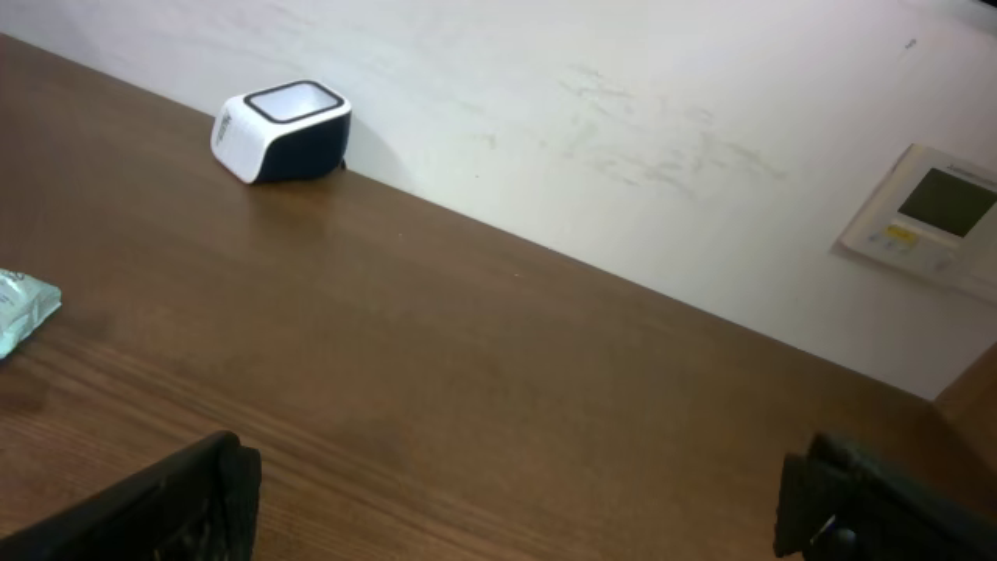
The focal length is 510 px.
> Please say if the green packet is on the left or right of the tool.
The green packet? left.
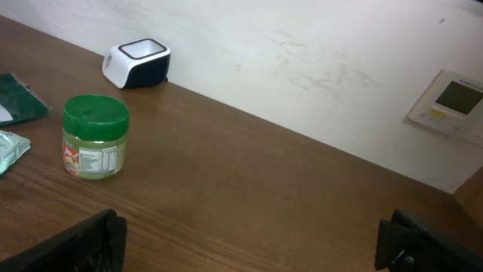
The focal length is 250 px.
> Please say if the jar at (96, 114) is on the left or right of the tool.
The jar? left.
